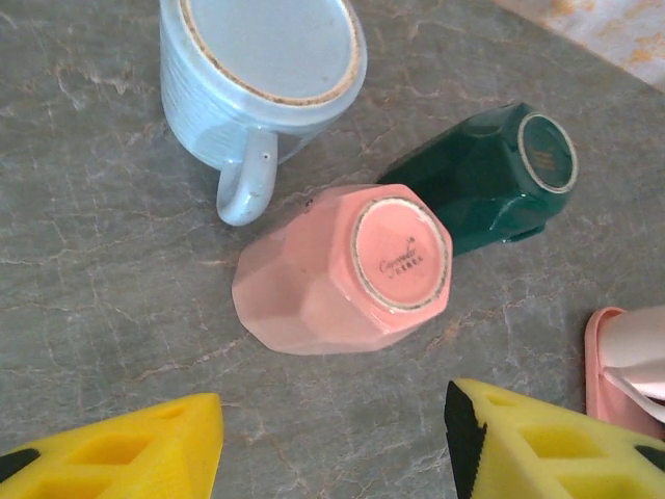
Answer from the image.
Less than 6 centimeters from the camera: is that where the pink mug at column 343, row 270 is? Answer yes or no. No.
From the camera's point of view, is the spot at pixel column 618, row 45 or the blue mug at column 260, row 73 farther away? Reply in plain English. The spot at pixel column 618, row 45 sits farther back.
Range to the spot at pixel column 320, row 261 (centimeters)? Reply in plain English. About 15.6 centimeters.
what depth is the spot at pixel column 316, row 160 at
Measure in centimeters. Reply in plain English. Depth: 28.7 centimeters.
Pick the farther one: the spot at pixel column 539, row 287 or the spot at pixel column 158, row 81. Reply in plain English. Farther: the spot at pixel column 539, row 287
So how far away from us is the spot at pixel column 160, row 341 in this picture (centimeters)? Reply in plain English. The spot at pixel column 160, row 341 sits about 22.0 centimeters away.
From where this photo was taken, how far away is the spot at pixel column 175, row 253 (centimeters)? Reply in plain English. It's about 23.3 centimeters away.
